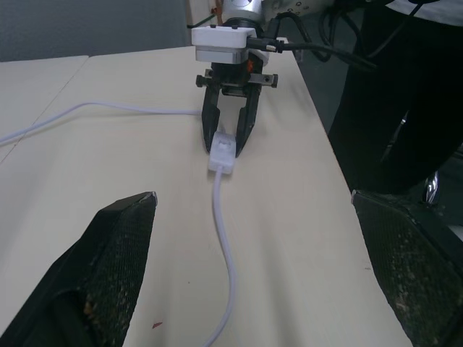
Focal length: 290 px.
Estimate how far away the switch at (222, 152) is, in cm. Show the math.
Actual size ≈ 2.5 cm
Opposite edges: (210, 150), (234, 155)
Apparent size = √((234 − 210)² + (155 − 150)²) = 25 px
Distance from the camera = focal length × actual size ÷ apparent size = 290 × 2.5 ÷ 25 = 29.0 cm
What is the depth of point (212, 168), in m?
0.284
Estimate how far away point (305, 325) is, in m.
0.187
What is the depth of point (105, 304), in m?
0.062
